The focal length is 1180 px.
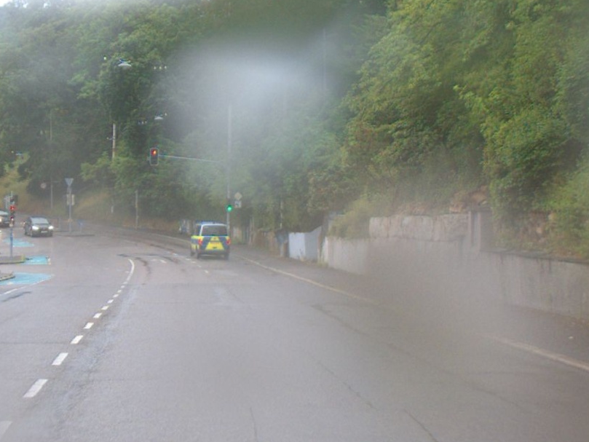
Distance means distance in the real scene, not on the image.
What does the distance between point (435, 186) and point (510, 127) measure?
11.0 m

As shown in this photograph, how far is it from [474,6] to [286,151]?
28.6m

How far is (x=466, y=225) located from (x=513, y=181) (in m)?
6.25

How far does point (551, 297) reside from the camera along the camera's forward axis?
23.0 meters

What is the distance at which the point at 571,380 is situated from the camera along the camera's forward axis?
13637mm

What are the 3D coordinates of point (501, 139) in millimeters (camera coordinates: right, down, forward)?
(4321, -1622, 25403)

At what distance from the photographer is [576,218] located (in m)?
21.9

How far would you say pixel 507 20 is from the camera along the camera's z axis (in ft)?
101

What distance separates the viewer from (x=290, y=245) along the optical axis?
217ft

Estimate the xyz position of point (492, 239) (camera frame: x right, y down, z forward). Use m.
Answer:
(4.51, 0.42, 27.74)

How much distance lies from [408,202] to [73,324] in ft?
70.4

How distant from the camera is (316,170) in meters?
57.9

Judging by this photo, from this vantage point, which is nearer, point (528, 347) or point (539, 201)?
point (528, 347)

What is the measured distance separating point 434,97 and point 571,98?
15144 millimetres

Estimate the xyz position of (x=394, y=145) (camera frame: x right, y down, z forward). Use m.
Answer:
(3.06, -2.21, 37.12)

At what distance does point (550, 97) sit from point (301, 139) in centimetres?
3296

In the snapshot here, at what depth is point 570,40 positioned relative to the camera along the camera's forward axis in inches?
892

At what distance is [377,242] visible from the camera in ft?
137

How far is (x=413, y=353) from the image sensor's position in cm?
1671
